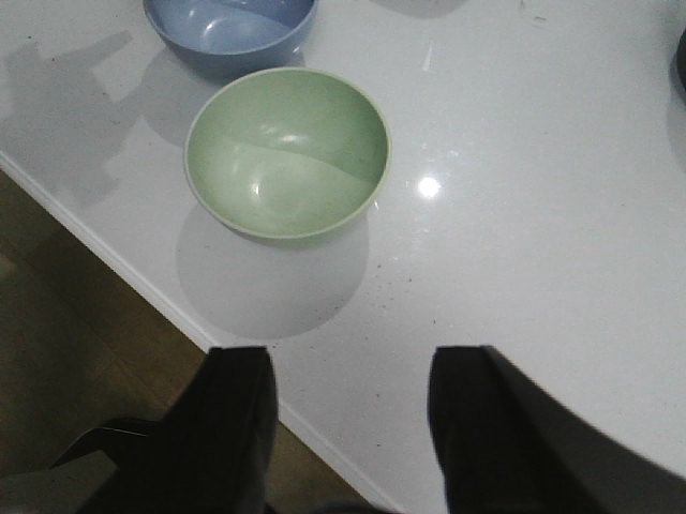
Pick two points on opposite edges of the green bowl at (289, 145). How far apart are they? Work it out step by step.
Real size ≈ 12.9 cm
Opposite edges: (184, 153), (389, 153)
Size in pixels = 389 - 184 = 205 px
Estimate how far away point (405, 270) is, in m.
0.370
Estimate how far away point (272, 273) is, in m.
0.369
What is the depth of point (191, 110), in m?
0.429
